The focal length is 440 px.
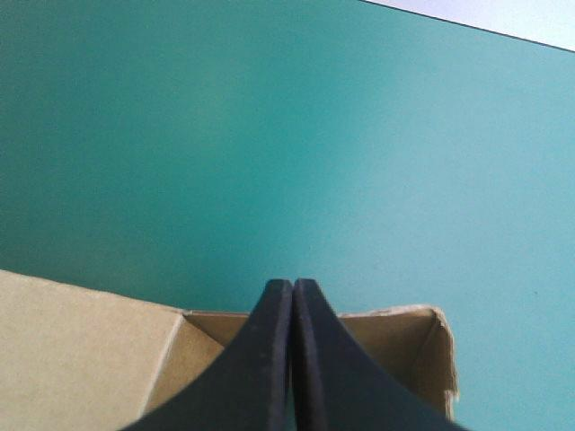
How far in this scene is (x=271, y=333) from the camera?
8.9 centimetres

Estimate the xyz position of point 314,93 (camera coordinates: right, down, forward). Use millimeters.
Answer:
(27, -96, 420)

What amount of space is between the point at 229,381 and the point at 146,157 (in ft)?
1.244

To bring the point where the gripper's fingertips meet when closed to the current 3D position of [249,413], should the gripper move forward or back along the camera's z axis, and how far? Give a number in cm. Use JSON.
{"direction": "back", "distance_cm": 6.0}

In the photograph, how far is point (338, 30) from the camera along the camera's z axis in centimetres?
44.0

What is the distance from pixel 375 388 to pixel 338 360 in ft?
0.033

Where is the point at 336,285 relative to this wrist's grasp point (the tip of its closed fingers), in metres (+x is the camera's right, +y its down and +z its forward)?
(0.039, 0.041, 0.234)

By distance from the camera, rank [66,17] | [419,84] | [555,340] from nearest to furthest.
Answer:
[555,340]
[419,84]
[66,17]

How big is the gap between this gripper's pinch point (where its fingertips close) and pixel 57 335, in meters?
0.126

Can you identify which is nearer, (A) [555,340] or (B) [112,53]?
(A) [555,340]

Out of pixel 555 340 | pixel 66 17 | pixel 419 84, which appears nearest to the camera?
pixel 555 340

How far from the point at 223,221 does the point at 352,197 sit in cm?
11.5

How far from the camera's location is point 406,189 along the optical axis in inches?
14.68

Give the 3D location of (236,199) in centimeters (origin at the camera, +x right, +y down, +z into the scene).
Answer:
(-4.4, 0.5, 39.5)

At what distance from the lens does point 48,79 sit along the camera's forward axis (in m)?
0.477

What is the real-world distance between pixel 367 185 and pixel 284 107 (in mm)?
111

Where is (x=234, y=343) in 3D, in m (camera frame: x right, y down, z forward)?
(-0.010, 0.029, 0.086)

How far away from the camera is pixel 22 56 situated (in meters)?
0.495

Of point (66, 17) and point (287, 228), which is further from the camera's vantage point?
point (66, 17)

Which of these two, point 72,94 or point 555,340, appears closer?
point 555,340

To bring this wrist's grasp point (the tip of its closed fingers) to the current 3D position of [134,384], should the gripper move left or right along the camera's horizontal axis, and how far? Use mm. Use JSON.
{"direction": "left", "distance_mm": 63}

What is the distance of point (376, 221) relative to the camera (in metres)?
0.368

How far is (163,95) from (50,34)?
0.555 ft

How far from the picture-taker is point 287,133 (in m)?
0.411

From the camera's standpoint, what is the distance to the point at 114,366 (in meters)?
0.185

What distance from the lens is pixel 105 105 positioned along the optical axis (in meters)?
0.454

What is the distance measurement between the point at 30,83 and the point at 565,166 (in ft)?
1.703
